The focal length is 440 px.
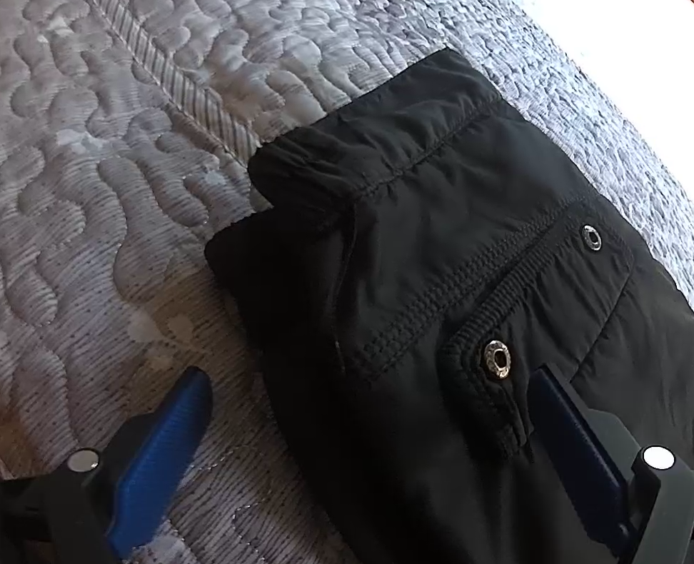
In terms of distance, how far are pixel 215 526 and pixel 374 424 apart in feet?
0.17

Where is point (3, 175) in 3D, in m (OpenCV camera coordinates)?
(-0.124, -0.035, 0.118)

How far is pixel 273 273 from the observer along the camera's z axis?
0.12m

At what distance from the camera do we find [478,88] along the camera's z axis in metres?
0.17

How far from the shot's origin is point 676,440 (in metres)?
0.14

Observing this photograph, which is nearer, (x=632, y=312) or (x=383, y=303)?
(x=383, y=303)

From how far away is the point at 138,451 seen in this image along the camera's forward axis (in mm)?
78

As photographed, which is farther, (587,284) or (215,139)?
(215,139)

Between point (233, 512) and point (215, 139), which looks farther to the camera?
point (215, 139)

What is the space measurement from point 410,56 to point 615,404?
0.770 feet

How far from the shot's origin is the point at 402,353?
0.352ft

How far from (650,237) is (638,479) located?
34.3 centimetres

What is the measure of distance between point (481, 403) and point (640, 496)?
2.09 inches

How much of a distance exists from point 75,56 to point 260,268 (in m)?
0.14

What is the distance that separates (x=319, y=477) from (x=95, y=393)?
0.07 m

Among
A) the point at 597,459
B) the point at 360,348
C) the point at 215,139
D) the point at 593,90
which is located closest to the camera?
the point at 597,459

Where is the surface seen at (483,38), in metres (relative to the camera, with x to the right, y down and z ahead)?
(0.133, -0.238, 0.368)

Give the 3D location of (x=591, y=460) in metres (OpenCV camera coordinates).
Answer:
(0.050, 0.038, 0.075)

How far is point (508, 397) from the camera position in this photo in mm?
113

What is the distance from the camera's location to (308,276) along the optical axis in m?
0.11

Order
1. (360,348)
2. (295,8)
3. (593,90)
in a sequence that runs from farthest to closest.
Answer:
(593,90) → (295,8) → (360,348)

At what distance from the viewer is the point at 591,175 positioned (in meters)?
0.30

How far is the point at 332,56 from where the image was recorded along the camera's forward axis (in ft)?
0.68
